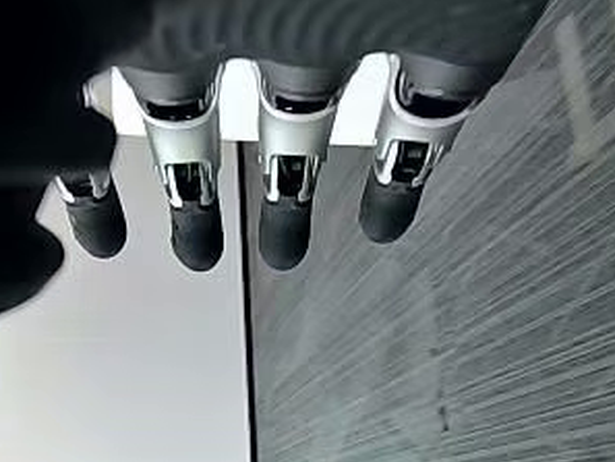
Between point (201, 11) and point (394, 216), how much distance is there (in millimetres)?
121

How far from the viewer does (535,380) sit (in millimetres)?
1222

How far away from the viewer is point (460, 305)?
1493 millimetres

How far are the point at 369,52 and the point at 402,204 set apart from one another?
0.098 meters

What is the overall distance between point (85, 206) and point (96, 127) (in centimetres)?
13.2

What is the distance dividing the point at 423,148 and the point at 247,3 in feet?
0.312

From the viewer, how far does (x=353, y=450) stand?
1981 millimetres

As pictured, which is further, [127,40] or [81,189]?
[81,189]

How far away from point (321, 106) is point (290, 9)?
0.093m

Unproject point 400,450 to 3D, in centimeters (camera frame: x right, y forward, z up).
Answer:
(24.6, 167.9, -57.0)

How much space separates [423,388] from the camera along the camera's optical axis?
5.271ft

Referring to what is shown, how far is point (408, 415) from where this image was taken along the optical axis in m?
1.650

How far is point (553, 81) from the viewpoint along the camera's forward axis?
129.8 cm

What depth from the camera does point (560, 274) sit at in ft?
3.947

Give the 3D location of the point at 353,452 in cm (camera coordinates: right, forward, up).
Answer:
(14.8, 197.9, -68.4)

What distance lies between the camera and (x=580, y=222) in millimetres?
1169

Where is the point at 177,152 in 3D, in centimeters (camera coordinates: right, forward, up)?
(-3.4, 17.5, 2.0)

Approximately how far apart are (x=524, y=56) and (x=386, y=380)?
845mm

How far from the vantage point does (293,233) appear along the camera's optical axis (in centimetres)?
21.2

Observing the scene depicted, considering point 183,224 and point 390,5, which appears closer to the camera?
point 390,5
